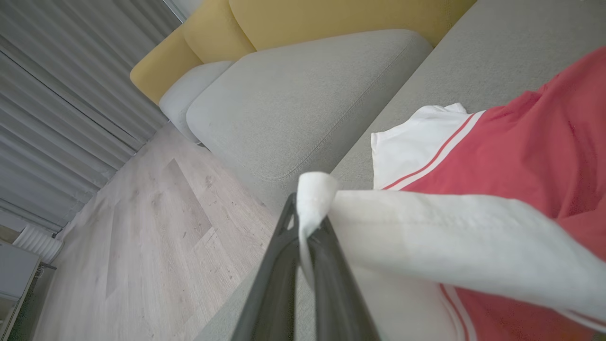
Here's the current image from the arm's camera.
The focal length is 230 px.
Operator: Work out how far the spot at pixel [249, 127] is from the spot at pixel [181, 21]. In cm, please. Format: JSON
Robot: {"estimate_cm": 296.8}
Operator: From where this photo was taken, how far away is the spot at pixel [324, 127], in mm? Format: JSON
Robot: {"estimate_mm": 488}
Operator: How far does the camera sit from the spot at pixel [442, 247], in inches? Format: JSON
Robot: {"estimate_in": 3.4}
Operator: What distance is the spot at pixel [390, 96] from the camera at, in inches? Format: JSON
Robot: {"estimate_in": 20.1}
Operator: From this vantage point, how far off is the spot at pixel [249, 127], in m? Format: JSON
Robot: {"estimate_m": 0.635}
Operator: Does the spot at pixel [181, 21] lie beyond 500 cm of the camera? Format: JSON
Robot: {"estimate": false}
